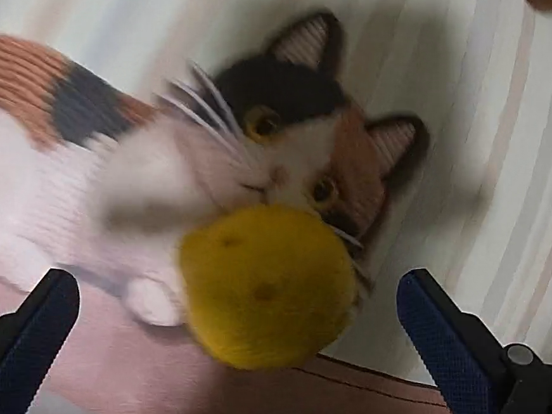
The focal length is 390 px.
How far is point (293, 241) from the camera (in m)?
0.12
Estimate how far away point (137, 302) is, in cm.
16.5
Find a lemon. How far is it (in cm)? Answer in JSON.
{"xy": [270, 283], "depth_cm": 11.2}
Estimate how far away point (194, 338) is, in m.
0.17
